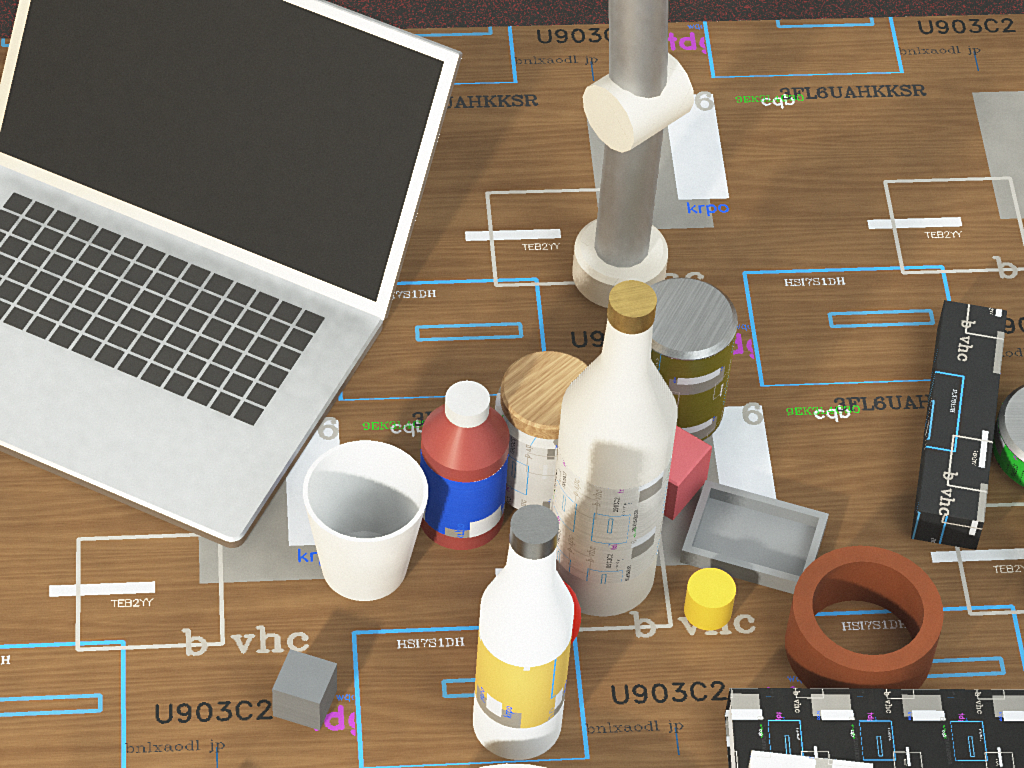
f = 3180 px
Quick one: depth of the spot at <361, 310> (feet)? Roughly is fine.
8ft

Please report the distance between the lens and the cylinder at <709, 599>. Measure in feet. Roughly is fine.
7ft

What is the depth value of the tray at <753, 536> (feet)? Roughly is fine.
7ft

What is the depth value of the spot at <248, 731> (feet)? Roughly is fine.
7ft

At what distance from the camera does the spot at <564, 717> appear (feet)? Roughly is fine.
7ft

From where this photo was taken, how far away is the spot at <342, 574> (feet)? Roughly is fine.
7ft

Depth reading at the cup at <365, 516> (feet)? Roughly is fine.
7ft

